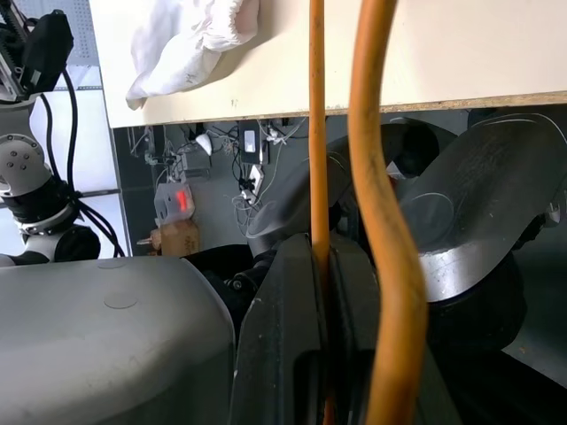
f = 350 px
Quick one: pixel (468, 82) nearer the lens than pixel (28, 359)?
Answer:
Yes
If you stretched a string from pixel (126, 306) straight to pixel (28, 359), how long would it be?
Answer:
0.050 m
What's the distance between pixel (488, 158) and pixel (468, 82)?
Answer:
0.156 m
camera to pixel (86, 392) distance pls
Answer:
0.152 m
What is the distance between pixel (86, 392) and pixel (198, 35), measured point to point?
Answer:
0.219 m
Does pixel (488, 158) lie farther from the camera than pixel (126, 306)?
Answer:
Yes
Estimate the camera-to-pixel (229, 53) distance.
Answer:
0.264 m
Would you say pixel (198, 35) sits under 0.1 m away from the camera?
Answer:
No
